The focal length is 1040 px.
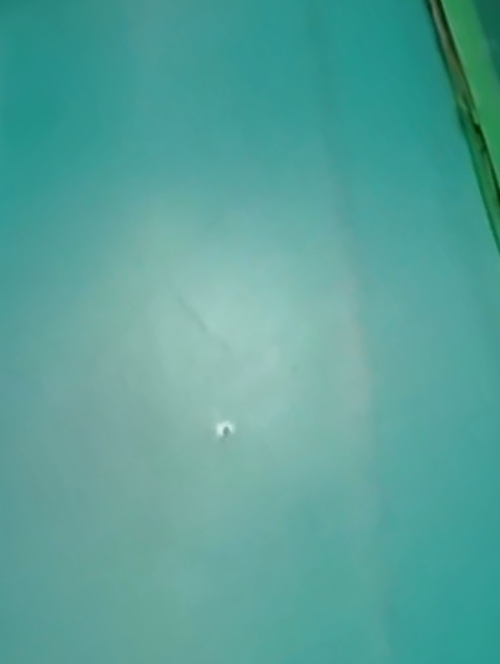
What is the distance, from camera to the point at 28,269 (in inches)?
21.11

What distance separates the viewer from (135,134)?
60.8 centimetres

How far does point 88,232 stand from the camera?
1.844 feet

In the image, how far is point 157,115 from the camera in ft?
2.022

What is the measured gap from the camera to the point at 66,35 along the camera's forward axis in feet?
2.059

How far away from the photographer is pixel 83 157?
0.591m

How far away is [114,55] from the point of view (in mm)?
629

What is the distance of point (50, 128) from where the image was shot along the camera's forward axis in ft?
1.979

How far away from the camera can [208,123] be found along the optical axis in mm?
614
